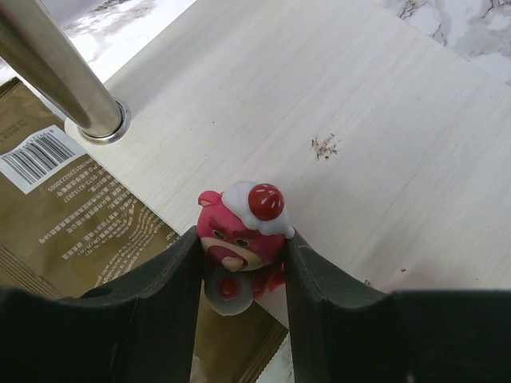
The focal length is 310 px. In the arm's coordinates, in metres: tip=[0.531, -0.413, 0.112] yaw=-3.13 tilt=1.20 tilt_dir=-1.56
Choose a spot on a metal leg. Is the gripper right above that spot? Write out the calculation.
Metal leg: at (36, 47)
Going straight down, the gripper lands at: (244, 234)
Error right in the picture ≈ -0.077 m
Error up in the picture ≈ 0.060 m
Picture right, in the arm's axes = (cos(yaw), sin(yaw)) = (cos(-3.13), sin(-3.13)) = (-1.000, -0.012)
Picture up, in the arm's axes = (-sin(yaw), cos(yaw)) = (0.012, -1.000)
Move = error right × picture right + error up × picture up = -0.077 × (-1.000, -0.012) + 0.060 × (0.012, -1.000) = (0.078, -0.059) m
New position = tip + move = (0.531, -0.413) + (0.078, -0.059) = (0.609, -0.472) m
Length of the move = √(0.078² + (-0.059)²) = 0.098 m
Lined up (within 0.02 m)? 0.098 ≥ 0.02, so no
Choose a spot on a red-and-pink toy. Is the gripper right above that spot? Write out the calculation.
Red-and-pink toy: at (243, 227)
Going straight down, the gripper lands at: (244, 234)
Error right in the picture ≈ 0.001 m
Error up in the picture ≈ -0.003 m
Picture right, in the arm's axes = (cos(yaw), sin(yaw)) = (cos(-3.13), sin(-3.13)) = (-1.000, -0.012)
Picture up, in the arm's axes = (-sin(yaw), cos(yaw)) = (0.012, -1.000)
Move = error right × picture right + error up × picture up = 0.001 × (-1.000, -0.012) + (-0.003) × (0.012, -1.000) = (-0.001, 0.003) m
New position = tip + move = (0.531, -0.413) + (-0.001, 0.003) = (0.530, -0.410) m
Length of the move = √((-0.001)² + 0.003²) = 0.003 m
Lined up (within 0.02 m)? 0.003 < 0.02, so yes
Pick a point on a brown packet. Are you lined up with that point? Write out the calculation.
Brown packet: at (75, 231)
Going straight down, the gripper lands at: (244, 234)
Error right in the picture ≈ -0.115 m
Error up in the picture ≈ 0.013 m
Picture right, in the arm's axes = (cos(yaw), sin(yaw)) = (cos(-3.13), sin(-3.13)) = (-1.000, -0.012)
Picture up, in the arm's axes = (-sin(yaw), cos(yaw)) = (0.012, -1.000)
Move = error right × picture right + error up × picture up = -0.115 × (-1.000, -0.012) + 0.013 × (0.012, -1.000) = (0.115, -0.012) m
New position = tip + move = (0.531, -0.413) + (0.115, -0.012) = (0.646, -0.425) m
Length of the move = √(0.115² + (-0.012)²) = 0.116 m
Lined up (within 0.02 m)? 0.116 ≥ 0.02, so no
